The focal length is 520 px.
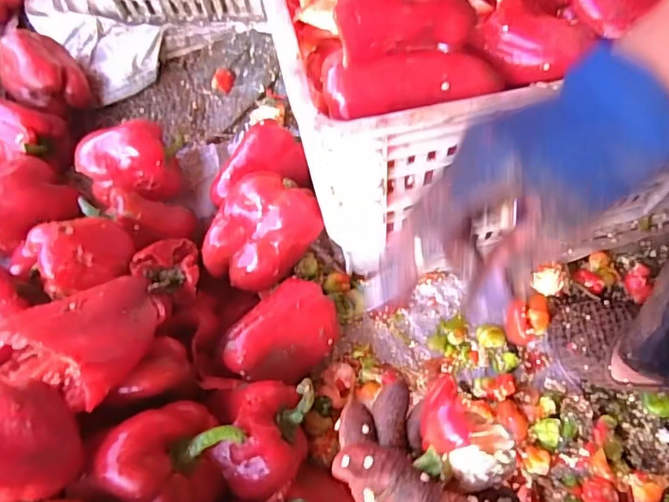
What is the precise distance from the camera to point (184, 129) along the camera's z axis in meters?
0.716

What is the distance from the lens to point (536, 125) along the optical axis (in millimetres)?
233

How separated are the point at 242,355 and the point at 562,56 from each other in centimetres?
36.5

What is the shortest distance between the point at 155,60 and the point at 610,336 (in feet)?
2.204

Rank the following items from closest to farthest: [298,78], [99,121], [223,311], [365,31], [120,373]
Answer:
[365,31]
[298,78]
[120,373]
[223,311]
[99,121]

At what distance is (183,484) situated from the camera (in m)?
0.421

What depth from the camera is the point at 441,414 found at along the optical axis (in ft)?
0.900

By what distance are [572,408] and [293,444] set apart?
0.921 feet

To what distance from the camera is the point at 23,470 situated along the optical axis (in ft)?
1.207

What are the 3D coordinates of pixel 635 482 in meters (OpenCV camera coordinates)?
(0.293, 0.225, 0.475)

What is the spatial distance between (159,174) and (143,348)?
237 mm

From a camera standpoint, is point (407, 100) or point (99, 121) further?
point (99, 121)

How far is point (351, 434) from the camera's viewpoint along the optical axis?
32.5 centimetres

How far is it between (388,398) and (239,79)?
55.9cm

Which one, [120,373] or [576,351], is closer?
[120,373]

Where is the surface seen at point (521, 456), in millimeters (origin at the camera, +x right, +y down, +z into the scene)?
(185, 202, 494)

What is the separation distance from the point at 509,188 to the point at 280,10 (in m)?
0.252

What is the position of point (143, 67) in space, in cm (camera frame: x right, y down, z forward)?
(-25.2, -24.8, 74.1)

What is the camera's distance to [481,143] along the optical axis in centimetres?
23.4

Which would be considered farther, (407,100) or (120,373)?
(120,373)

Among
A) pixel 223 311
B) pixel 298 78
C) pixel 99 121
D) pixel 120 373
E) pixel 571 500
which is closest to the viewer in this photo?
pixel 298 78

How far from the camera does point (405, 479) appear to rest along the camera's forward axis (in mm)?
270

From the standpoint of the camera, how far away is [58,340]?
409 mm
